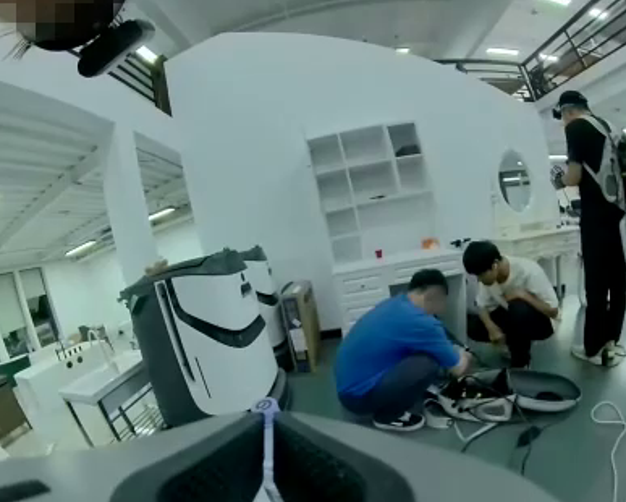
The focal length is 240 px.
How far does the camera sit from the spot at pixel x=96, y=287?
About 4.77 m from the camera.
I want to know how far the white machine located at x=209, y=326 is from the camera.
Its depth is about 1.05 m.
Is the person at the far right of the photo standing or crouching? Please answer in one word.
Standing
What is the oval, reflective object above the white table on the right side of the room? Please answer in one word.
Mirror
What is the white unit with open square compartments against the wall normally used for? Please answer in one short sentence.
It is normally used for storing or displaying items.
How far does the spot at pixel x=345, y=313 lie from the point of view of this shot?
Somewhere near 1.83 m.
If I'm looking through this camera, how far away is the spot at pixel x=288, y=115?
It's 2.32 m away.
